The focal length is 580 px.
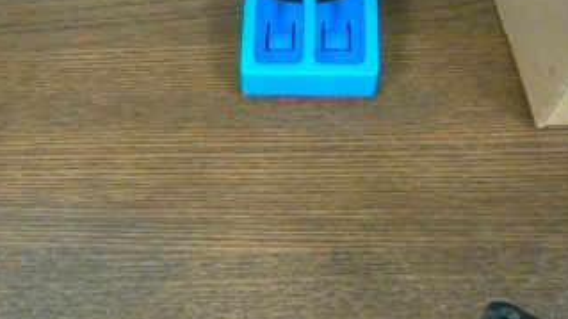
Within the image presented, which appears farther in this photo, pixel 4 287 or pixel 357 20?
pixel 357 20

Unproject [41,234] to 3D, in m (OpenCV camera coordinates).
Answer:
(-0.092, 0.029, 0.211)

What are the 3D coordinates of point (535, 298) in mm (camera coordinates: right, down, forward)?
(79, 44, 201)

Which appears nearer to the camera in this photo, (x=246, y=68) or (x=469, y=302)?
(x=469, y=302)

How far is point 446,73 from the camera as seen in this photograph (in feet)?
0.80

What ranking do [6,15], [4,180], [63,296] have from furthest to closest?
[6,15], [4,180], [63,296]

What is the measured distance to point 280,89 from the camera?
0.763ft

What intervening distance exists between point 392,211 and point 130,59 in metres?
0.13

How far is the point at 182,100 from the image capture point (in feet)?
0.79

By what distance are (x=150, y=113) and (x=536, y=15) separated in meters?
0.15

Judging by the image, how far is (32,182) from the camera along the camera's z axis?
22.1cm

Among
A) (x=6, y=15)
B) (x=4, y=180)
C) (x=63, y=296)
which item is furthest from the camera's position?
(x=6, y=15)

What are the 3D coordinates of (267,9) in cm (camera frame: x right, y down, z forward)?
(-0.7, -6.3, 24.1)

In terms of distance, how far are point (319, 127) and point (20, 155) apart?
12.3cm

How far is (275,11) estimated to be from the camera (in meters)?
0.25

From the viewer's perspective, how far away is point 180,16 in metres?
0.26

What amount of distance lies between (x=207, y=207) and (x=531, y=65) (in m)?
0.13

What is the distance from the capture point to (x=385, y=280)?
0.20 metres

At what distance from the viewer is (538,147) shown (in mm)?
227

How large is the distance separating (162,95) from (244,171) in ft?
0.17

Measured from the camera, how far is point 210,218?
0.21 meters

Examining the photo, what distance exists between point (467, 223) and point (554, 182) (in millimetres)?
35
